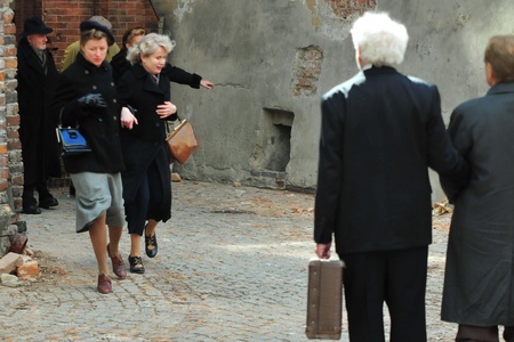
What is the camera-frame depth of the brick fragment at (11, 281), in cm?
1790.6
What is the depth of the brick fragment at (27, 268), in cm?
1829.7
